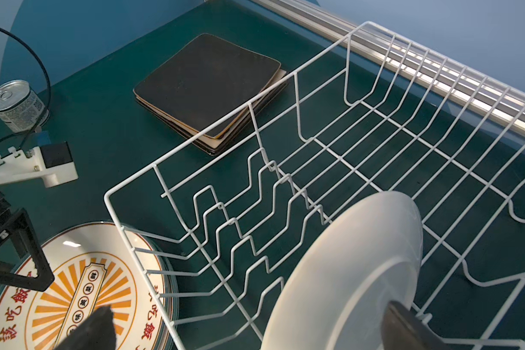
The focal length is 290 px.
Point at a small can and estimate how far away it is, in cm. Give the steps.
Pixel: (16, 104)
Edges: (1, 85), (33, 128)
Size in the image = √((33 - 1)² + (128 - 85)²) = 54 px
Physical size ≈ 9.6 cm
Depth = focal length · physical size / size in the image = 290 · 9.6 / 54 = 51.6 cm
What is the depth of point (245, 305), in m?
0.343
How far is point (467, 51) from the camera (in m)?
0.423
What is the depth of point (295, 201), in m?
0.408
